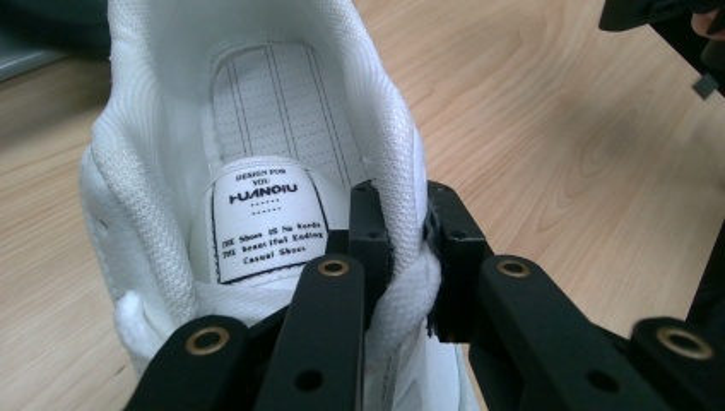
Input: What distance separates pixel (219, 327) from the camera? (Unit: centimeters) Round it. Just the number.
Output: 6
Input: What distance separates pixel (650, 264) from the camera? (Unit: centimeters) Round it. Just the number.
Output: 29
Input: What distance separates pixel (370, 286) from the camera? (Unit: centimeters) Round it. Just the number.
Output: 8
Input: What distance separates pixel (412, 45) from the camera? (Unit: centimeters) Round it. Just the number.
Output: 29
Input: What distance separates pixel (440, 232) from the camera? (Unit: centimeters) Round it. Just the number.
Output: 8
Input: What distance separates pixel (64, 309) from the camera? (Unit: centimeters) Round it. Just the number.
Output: 16
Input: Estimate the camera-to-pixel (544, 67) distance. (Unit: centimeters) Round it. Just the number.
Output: 34
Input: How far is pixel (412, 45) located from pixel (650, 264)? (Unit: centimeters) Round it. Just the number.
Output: 25
